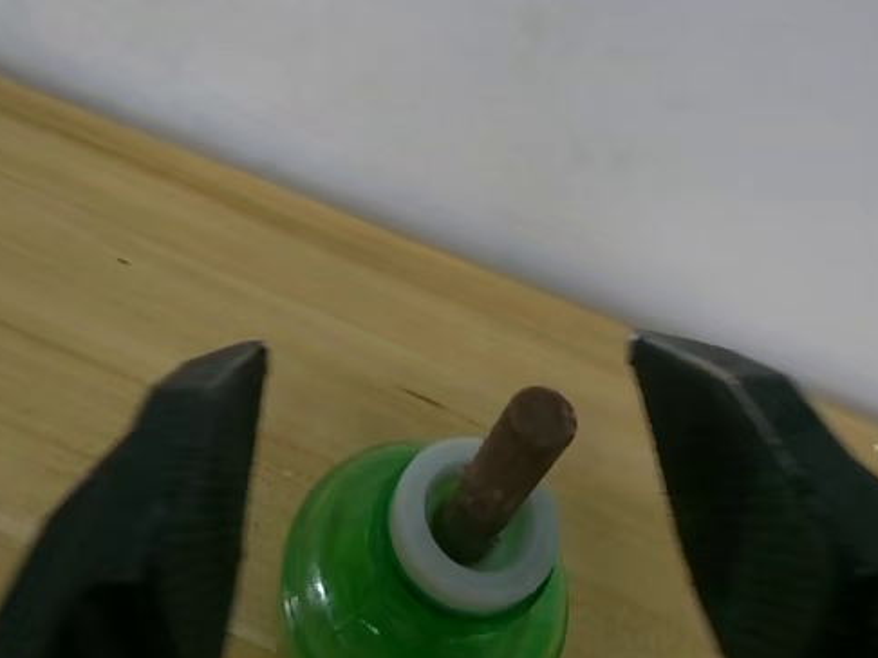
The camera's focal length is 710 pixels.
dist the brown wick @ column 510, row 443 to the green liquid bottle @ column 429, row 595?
2 centimetres
